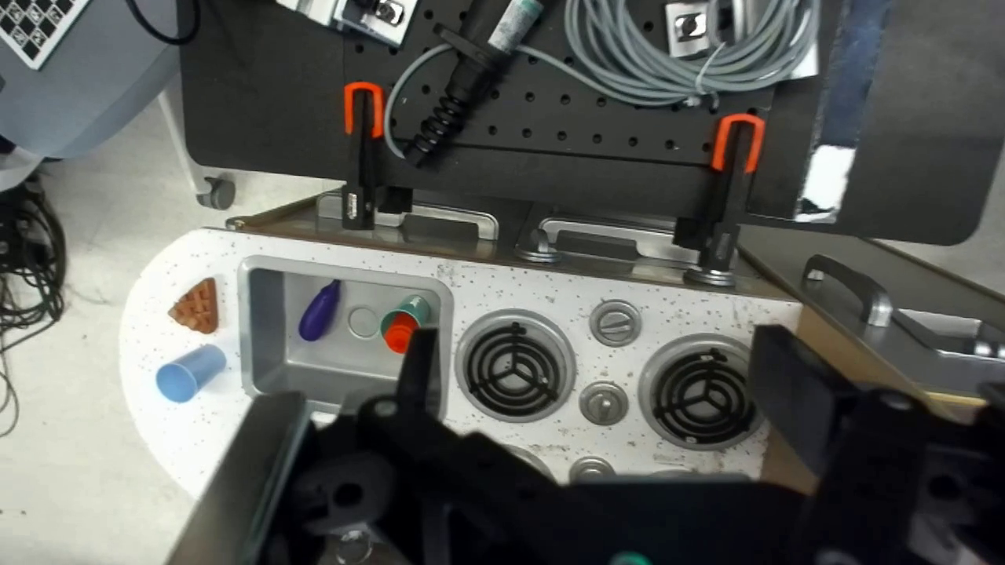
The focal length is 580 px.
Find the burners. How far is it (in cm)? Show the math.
Position in the image: (515, 369)
Endpoints: (458, 366), (573, 366)
Span in pixels = 573 - 458 = 115 px
Real span ≈ 12.5 cm
Distance = focal length · real span / span in pixels = 580 · 12.5 / 115 = 63.0 cm
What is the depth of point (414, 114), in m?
0.435
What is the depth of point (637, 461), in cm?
64.8
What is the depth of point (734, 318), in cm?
58.7
